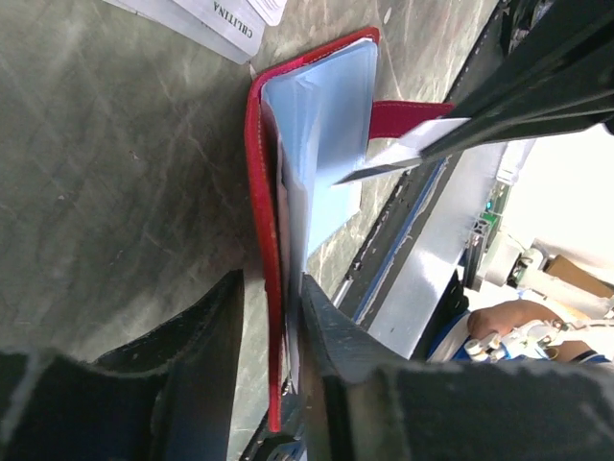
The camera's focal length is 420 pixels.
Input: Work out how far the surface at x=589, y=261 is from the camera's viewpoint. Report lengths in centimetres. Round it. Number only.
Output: 219
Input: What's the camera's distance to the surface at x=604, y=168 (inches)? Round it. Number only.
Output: 56
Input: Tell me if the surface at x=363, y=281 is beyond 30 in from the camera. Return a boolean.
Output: False
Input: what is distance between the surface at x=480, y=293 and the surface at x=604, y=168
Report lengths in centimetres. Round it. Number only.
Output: 71
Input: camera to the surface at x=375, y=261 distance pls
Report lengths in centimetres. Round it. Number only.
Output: 35
